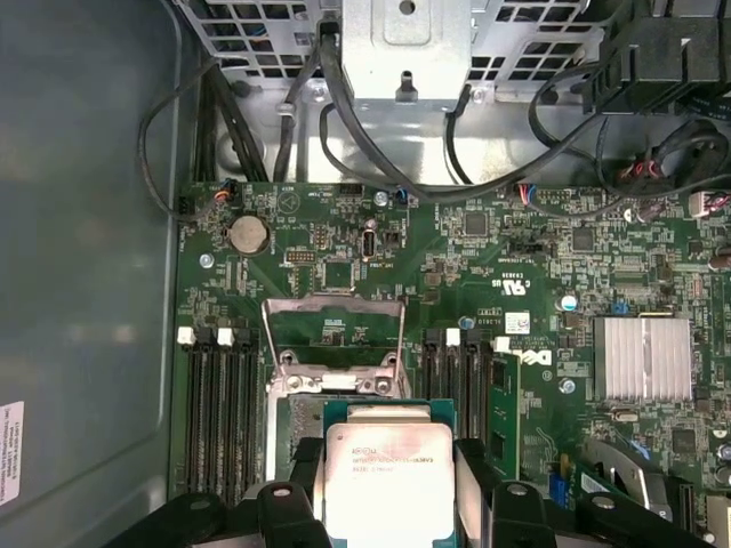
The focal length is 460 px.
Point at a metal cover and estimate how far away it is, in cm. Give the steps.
Pixel: (643, 356)
Edges: (595, 359), (691, 359)
Span in pixels = 691 − 595 = 96 px
Actual span ≈ 4.6 cm
Depth = focal length × actual span / span in pixels = 460 × 4.6 / 96 = 22.0 cm
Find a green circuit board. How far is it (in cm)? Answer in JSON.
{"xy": [486, 265], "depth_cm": 24.4}
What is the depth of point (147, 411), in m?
0.223
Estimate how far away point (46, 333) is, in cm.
15.2
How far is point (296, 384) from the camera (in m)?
0.233
